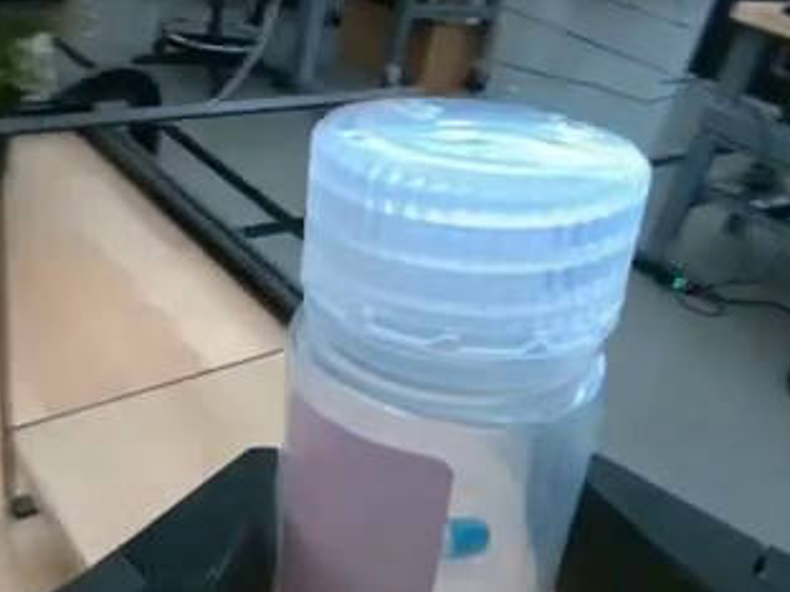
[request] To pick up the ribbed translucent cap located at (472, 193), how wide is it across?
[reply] 3.0 cm
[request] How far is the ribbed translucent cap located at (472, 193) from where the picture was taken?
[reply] 6.9 cm
